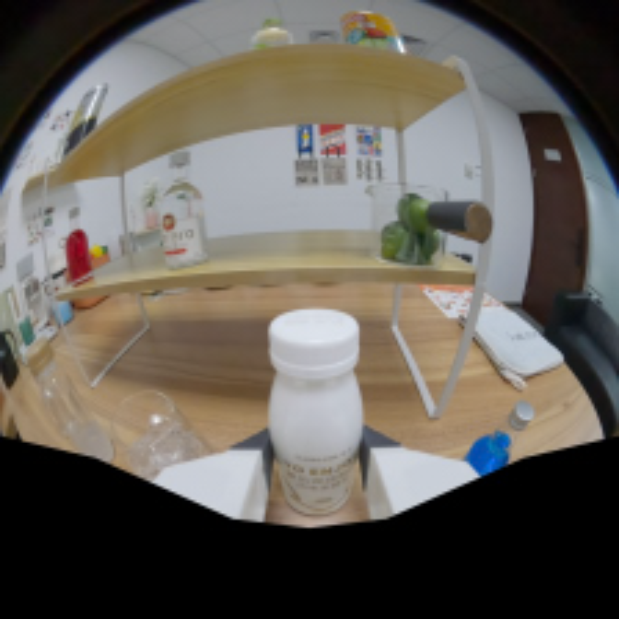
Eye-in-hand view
What's the camera depth reading for the wooden table seen at (250, 363)?
1: 22.4 cm
2: 32.0 cm
2
What's the camera depth reading for the white screw cap seen at (313, 346)?
1: 8.0 cm
2: 12.8 cm
1
What's the camera depth reading for the point at (266, 181)?
1: 49.7 cm
2: 92.9 cm
3: 26.6 cm
4: 173.8 cm
4
What's the camera depth reading for the point at (443, 128)?
1: 245.1 cm
2: 138.8 cm
3: 78.6 cm
2
